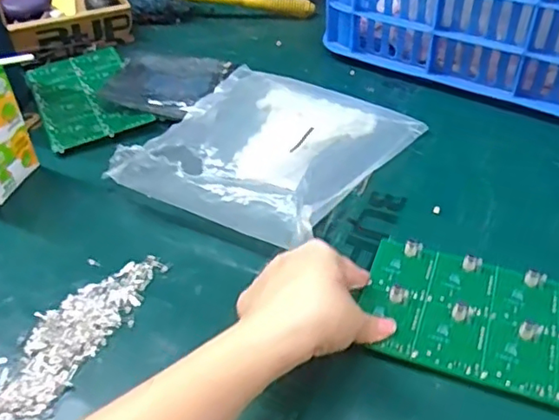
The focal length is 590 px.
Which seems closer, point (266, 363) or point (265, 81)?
point (266, 363)

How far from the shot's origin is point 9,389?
0.39 meters

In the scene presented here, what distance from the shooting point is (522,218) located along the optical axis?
19.70 inches

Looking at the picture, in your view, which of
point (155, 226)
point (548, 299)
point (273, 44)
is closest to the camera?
point (548, 299)

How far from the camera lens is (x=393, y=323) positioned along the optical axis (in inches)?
16.04

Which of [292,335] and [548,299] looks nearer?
[292,335]

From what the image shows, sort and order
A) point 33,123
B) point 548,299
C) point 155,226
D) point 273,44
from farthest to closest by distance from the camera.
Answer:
point 273,44, point 33,123, point 155,226, point 548,299

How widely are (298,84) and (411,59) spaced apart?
13.1cm

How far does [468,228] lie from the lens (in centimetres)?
49.0

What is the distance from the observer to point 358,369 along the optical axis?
39.5 centimetres

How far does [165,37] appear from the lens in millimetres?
775

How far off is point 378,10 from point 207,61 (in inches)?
8.28

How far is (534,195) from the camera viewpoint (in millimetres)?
520

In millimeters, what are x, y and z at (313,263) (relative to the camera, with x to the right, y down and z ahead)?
(21, 32, 356)

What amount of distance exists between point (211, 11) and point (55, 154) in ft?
1.17

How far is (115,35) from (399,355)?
57.1 centimetres

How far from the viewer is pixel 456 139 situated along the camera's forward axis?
581 millimetres

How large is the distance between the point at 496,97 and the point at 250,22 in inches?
13.79

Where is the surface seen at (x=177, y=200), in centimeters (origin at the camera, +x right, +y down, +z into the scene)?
(-8.7, -0.8, 50.1)

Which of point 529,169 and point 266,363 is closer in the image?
point 266,363

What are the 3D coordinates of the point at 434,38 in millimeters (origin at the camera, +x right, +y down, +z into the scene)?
(167, -185, 632)

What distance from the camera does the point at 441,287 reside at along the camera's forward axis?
1.433 feet

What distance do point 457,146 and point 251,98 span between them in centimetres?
22.2
